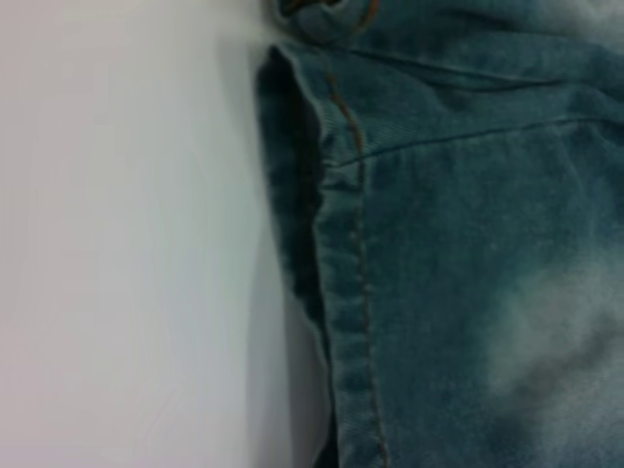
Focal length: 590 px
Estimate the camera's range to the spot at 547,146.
25.1 centimeters
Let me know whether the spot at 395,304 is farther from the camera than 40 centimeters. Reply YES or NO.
NO
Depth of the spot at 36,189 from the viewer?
15.2 centimeters
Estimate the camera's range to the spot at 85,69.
16.2 centimeters
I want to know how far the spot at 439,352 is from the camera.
20.9 centimeters
